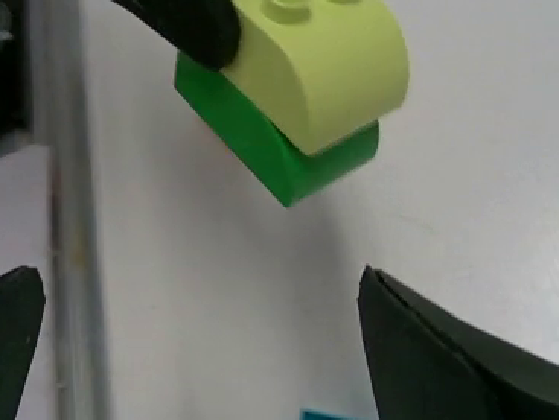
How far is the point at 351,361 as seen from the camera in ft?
1.05

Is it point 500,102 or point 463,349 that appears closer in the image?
point 463,349

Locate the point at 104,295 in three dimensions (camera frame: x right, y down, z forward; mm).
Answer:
(-116, 57, 386)

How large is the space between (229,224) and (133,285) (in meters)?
0.07

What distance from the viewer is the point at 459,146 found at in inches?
13.38

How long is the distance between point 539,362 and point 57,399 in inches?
13.61

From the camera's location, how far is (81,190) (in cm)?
42.6

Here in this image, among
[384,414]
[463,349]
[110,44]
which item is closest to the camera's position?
[463,349]

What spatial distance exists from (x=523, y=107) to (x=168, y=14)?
258 millimetres

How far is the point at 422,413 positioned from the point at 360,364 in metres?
0.22

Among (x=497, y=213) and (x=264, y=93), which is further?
(x=497, y=213)

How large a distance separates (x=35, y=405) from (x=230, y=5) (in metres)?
0.34

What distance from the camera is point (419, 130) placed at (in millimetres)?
350

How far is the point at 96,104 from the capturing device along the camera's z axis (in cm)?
44.6

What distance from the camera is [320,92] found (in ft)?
0.41

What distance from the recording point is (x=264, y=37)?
0.12 meters

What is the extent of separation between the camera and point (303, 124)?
0.421 ft

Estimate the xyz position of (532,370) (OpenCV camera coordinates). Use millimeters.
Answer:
(36, 23, 89)

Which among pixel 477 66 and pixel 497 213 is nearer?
pixel 497 213

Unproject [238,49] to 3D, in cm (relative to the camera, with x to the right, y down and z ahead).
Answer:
(-0.9, -3.5, 13.1)

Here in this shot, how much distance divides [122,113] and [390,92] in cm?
33.0

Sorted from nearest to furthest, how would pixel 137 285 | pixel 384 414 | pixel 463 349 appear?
pixel 463 349 < pixel 384 414 < pixel 137 285

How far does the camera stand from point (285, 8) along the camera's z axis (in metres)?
0.12
